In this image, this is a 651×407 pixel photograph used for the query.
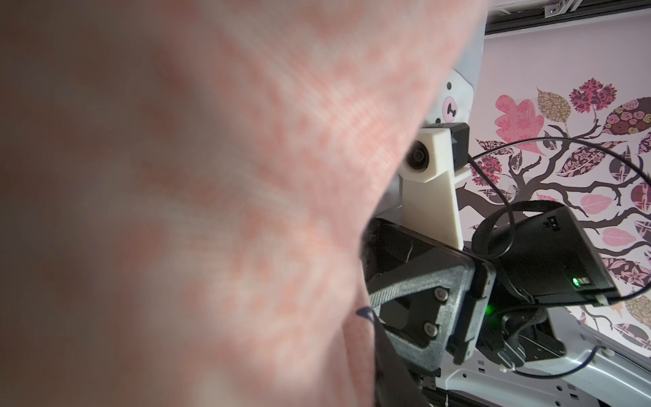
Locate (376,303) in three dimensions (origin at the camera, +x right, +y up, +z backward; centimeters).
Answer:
(2.5, -4.9, -11.3)

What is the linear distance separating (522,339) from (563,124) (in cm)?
63.4

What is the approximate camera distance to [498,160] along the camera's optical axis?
2.059ft

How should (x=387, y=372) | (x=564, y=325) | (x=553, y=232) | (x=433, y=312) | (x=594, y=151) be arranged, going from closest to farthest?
(x=387, y=372)
(x=433, y=312)
(x=553, y=232)
(x=564, y=325)
(x=594, y=151)

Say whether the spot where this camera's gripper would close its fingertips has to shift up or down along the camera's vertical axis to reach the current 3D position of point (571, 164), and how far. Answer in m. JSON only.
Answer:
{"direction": "up", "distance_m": 0.131}

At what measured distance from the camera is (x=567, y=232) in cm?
16.0

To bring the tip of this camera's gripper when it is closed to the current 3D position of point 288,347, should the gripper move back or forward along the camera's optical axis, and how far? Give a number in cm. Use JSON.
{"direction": "back", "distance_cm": 2.6}

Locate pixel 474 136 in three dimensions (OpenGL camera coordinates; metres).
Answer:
(0.428, 0.168, -0.657)

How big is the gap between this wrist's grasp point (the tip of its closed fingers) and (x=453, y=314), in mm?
83

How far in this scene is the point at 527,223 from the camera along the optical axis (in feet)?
0.596

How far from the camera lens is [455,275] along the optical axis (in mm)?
129

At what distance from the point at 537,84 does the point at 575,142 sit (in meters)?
0.169

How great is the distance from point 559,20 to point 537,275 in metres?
0.778

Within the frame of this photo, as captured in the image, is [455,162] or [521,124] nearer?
[455,162]

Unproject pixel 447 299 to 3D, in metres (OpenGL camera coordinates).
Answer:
(0.069, -0.054, -0.130)

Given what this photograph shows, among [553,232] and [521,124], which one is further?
[521,124]

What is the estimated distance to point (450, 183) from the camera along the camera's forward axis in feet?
0.495

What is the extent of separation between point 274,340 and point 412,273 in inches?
3.35

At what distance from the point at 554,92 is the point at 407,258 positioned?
0.751m

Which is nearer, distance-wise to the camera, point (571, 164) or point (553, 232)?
point (553, 232)

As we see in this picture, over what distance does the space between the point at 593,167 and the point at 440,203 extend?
693mm

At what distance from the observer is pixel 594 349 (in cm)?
22.8

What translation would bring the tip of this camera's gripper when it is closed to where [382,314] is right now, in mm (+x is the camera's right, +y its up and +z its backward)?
(39, -26, -64)

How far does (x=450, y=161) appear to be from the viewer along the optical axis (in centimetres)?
14.7

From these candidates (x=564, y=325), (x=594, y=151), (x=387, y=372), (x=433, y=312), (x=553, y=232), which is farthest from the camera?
(x=594, y=151)

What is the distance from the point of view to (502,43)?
2.130ft

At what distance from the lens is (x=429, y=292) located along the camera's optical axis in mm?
134
